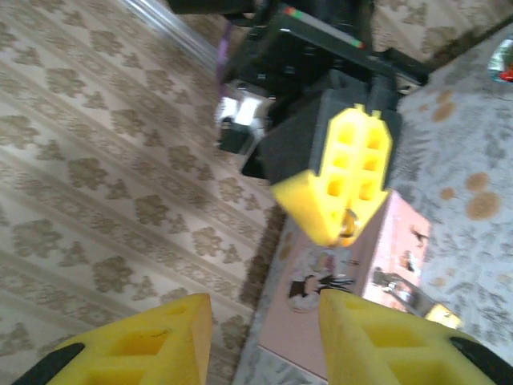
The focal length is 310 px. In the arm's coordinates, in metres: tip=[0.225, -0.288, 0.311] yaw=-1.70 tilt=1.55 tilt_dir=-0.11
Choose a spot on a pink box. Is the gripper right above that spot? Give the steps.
Pink box: at (390, 246)
Spot straight below the gripper: below the image
Gap right in the image ~ -0.029 m
Gap up in the image ~ 0.234 m
Image right, in the arm's axes = (cos(yaw), sin(yaw)) = (cos(-1.70), sin(-1.70)) = (-0.129, -0.992)
Image up, in the arm's axes = (-sin(yaw), cos(yaw)) = (0.992, -0.129)
Move = gap right * image right + gap up * image up = -0.029 * (-0.129, -0.992) + 0.234 * (0.992, -0.129) = (0.236, -0.001) m
New position = tip + move = (0.225, -0.288) + (0.236, -0.001) = (0.461, -0.289) m
Distance to move = sqrt(0.236**2 + (-0.001)**2) = 0.236 m
Lined up (within 0.02 m)? 0.236 >= 0.02, so no
